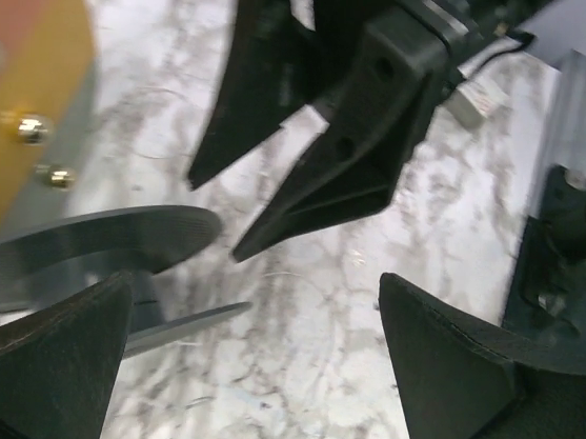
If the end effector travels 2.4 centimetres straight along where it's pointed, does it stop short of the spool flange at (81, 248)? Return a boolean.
True
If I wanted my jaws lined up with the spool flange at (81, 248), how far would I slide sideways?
Something like 4.0 inches left.
